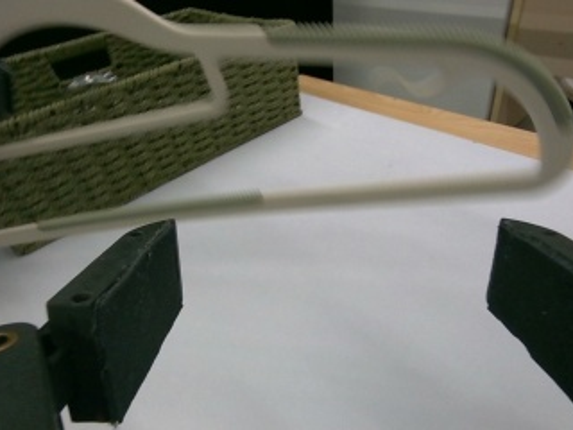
### Checking: how far is pixel x=219, y=264 from my camera right now in inches? No need to be exact. Say it as you would aloud.
thirteen inches

### Assess if pixel x=174, y=158 is at a larger distance from the camera than pixel x=371, y=382.
yes

### What is the distance between the camera and pixel x=410, y=368 in inches? No need to be exact. Say it as you would aloud.
nine inches

### Depth reading at pixel x=391, y=171 in inches? No need to be exact. Say it as you would aloud.
sixteen inches

### What's the camera's distance to pixel x=353, y=233 in inches? No need to be exact. Say it as you would aloud.
thirteen inches

### Has pixel x=49, y=90 got more than 13 inches of space between it and the camera?
yes

### I need the actual distance from pixel x=49, y=90 to pixel x=174, y=158, not the on-screen one. Measure in inches. No need to be exact. Say it as you would aloud.
ten inches

